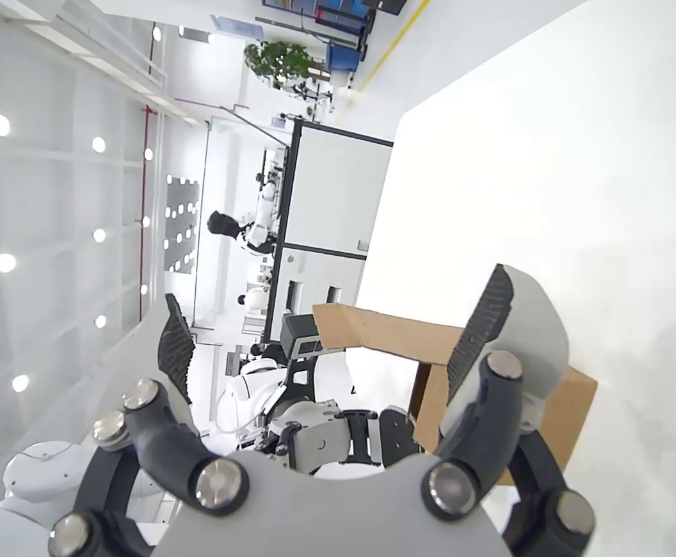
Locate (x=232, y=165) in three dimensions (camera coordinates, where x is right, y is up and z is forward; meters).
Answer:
(-2.107, 2.227, 5.963)

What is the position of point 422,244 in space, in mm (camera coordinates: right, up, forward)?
(121, 50, 447)

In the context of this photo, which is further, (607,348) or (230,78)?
(230,78)

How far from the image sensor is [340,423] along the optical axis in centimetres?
28.9

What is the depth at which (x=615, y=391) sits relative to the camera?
169 millimetres

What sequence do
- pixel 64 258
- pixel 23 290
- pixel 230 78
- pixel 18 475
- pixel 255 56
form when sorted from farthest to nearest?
pixel 230 78 → pixel 255 56 → pixel 64 258 → pixel 23 290 → pixel 18 475

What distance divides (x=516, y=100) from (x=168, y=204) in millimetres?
6792

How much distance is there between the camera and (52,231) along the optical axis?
3.991 meters

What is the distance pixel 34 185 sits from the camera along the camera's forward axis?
3.660m

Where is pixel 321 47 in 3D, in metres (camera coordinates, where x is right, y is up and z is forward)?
(-0.269, 3.451, 4.388)

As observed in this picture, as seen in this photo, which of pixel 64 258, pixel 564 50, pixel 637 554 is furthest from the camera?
pixel 64 258

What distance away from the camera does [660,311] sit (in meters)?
0.151

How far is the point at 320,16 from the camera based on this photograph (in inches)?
154.64

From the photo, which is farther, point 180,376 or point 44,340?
point 44,340

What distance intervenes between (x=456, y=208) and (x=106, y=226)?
6104 millimetres

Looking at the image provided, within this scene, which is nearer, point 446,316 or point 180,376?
point 180,376

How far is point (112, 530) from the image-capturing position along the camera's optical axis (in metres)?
0.060

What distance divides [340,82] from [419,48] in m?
2.684

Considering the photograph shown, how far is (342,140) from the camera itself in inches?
34.02

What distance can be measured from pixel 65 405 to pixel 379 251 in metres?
5.749

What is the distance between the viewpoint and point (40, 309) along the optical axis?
12.833 ft

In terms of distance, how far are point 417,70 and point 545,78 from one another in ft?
8.872

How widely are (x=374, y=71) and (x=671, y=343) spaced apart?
4.412m
